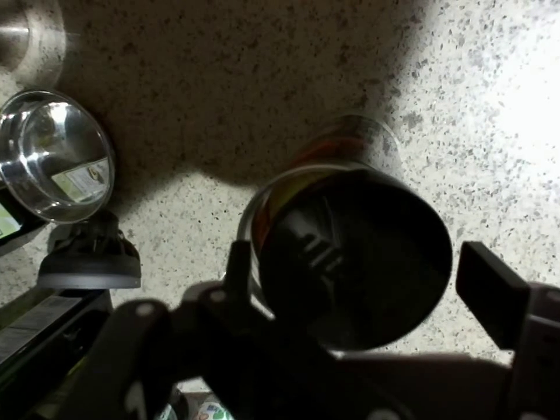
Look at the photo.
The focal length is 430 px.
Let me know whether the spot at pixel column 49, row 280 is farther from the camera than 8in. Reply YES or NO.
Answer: YES
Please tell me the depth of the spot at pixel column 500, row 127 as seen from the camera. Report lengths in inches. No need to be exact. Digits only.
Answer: 14
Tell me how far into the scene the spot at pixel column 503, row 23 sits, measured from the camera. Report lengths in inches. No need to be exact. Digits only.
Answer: 13
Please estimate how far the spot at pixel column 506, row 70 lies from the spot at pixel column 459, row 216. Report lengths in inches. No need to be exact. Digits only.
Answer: 5
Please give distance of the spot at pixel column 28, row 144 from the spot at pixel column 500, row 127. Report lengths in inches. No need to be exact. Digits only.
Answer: 17
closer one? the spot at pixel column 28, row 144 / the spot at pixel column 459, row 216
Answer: spot at pixel column 459, row 216
